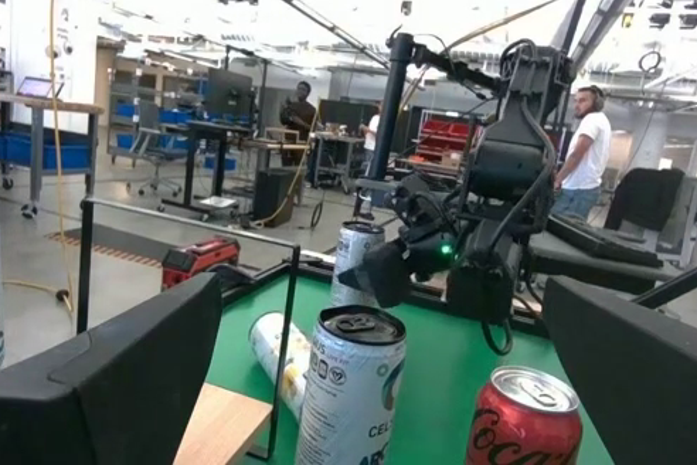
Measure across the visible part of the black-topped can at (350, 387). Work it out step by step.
Real size: about 5.3 cm
Edges: (307, 382), (397, 394)
Apparent size = sqrt((397 - 307)^2 + (394 - 382)^2) = 91 px
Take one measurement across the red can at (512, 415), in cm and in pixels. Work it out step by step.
Real size: about 6.0 cm
Edges: (475, 415), (578, 415)
Apparent size = 578 - 475 = 103 px
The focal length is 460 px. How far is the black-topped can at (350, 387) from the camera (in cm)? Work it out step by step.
Depth = focal length * real size / apparent size = 460 * 5.3 / 91 = 26.8 cm
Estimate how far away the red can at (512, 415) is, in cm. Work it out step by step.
Depth = focal length * real size / apparent size = 460 * 6.0 / 103 = 26.8 cm
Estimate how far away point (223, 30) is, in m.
5.188
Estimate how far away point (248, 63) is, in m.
5.272
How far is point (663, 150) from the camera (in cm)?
466.6
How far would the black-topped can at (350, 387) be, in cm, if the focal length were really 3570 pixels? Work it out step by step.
Depth = focal length * real size / apparent size = 3570 * 5.3 / 91 = 207.9 cm
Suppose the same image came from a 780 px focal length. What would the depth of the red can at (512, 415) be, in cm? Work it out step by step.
Depth = focal length * real size / apparent size = 780 * 6.0 / 103 = 45.4 cm
